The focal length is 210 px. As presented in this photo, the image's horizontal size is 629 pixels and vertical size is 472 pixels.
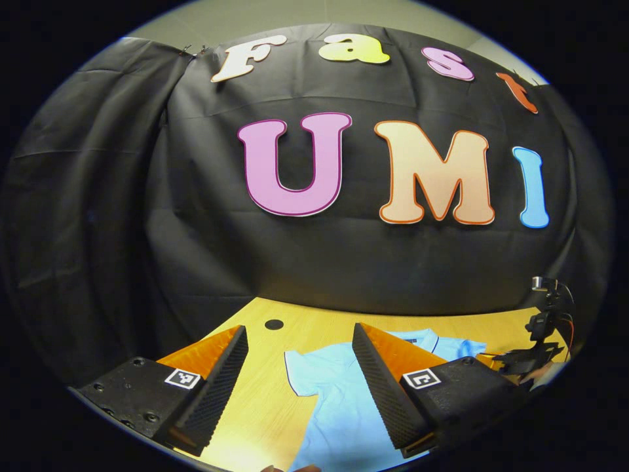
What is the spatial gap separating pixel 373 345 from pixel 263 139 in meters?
0.569

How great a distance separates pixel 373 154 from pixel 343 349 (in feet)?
1.691

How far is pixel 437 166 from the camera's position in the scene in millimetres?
427

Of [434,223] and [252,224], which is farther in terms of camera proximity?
[252,224]

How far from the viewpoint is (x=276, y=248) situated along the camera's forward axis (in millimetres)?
562

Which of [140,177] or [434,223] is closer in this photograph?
[434,223]

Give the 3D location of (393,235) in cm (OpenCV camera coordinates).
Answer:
(19.3, -0.3, 48.6)

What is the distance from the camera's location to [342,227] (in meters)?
0.509

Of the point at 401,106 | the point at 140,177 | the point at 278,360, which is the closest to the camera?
the point at 278,360

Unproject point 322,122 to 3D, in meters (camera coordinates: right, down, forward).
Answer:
(0.025, -0.327, 0.463)

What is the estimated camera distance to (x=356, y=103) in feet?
1.459

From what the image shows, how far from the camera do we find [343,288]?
0.552m

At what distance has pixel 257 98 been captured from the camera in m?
0.498

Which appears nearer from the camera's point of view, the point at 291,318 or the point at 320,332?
the point at 320,332

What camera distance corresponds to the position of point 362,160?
46.7 centimetres

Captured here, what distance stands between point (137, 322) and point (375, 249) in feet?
2.897

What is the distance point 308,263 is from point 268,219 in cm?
17.2

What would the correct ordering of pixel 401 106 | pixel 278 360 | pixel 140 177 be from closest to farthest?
pixel 278 360 < pixel 401 106 < pixel 140 177

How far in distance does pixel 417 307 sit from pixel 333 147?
537 mm

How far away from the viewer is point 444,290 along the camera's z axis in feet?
1.596

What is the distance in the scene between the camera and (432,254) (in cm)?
47.4

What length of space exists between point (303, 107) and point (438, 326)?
2.550 ft

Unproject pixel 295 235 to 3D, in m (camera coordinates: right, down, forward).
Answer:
(-0.050, -0.003, 0.541)
